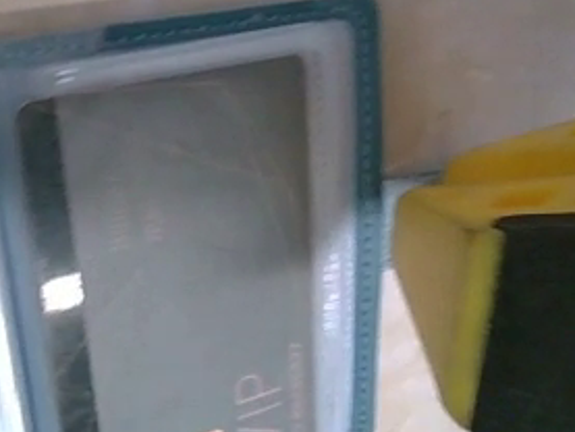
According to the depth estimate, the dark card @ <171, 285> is 14.5 cm from the camera.
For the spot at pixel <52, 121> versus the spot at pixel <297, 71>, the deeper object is the spot at pixel <297, 71>.
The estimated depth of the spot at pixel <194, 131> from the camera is 14.0 cm.
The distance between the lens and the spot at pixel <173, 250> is 14.3 cm.
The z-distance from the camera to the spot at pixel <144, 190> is 13.7 cm.
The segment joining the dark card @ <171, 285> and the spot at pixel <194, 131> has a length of 2.8 cm.
